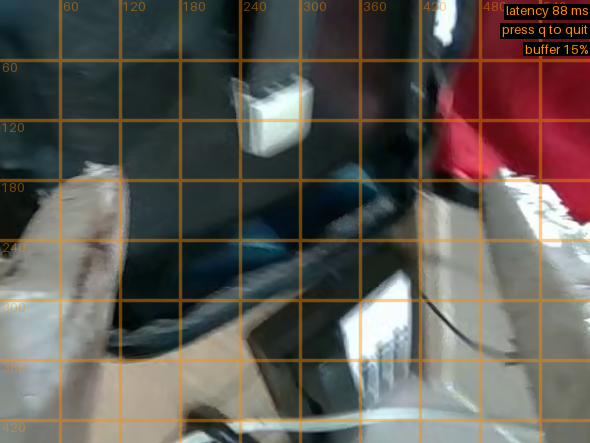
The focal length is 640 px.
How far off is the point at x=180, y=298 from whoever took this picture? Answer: 24.6 centimeters
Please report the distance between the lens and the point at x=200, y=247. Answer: 25.4 centimeters
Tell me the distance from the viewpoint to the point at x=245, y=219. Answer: 26.1 centimeters
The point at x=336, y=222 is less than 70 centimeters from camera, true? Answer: yes
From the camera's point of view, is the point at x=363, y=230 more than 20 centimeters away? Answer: yes
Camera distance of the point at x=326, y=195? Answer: 28.0 centimeters
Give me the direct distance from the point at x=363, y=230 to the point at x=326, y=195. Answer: 2.4 centimeters
